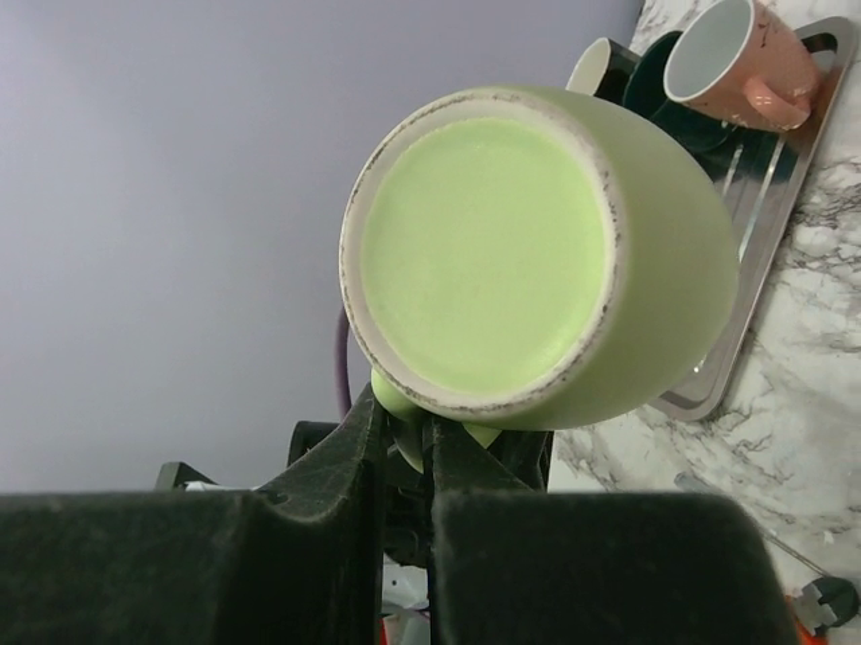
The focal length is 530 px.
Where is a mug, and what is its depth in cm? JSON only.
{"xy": [740, 67], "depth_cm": 38.0}
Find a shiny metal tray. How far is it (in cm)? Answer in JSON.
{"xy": [758, 168], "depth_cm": 46.0}
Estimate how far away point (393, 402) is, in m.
0.119
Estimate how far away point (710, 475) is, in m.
0.431
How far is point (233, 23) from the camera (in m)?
0.645
